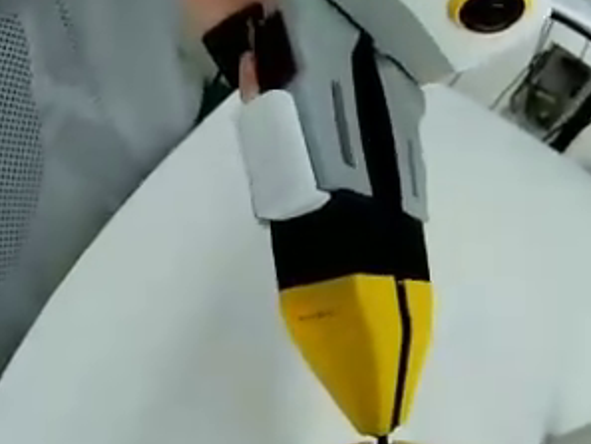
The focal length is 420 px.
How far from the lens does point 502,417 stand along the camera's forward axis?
0.233 meters

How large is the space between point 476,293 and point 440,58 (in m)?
0.214

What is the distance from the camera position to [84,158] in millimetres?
281

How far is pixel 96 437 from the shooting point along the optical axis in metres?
0.179

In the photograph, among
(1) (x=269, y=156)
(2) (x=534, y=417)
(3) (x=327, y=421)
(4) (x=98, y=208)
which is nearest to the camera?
(1) (x=269, y=156)

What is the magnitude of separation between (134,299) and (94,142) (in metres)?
0.128

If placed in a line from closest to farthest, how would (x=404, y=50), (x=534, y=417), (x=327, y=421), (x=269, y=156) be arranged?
(x=269, y=156)
(x=404, y=50)
(x=327, y=421)
(x=534, y=417)

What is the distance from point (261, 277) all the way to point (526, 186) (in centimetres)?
31.6

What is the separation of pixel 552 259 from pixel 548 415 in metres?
0.162

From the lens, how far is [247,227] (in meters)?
0.286

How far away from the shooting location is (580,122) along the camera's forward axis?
0.703 metres

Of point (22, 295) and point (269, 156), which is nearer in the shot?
point (269, 156)

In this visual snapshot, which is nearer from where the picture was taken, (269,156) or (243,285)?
(269,156)

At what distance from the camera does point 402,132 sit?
0.146 metres

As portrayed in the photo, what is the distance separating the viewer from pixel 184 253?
26.1 centimetres

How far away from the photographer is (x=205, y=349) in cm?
22.5

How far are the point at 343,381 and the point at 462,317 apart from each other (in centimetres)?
20.6

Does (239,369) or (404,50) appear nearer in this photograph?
(404,50)

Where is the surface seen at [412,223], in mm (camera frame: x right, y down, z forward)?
(39, 0, 138)

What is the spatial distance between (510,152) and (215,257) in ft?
1.196

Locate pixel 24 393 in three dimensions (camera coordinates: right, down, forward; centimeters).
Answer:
(-15.1, 8.6, 18.1)

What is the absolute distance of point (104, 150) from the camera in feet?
0.959

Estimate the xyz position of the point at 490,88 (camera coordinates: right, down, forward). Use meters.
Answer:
(0.902, -0.656, 1.787)
